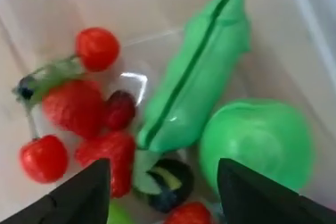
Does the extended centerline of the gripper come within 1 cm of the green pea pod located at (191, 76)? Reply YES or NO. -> NO.
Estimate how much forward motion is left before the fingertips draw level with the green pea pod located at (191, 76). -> 1.6 in.
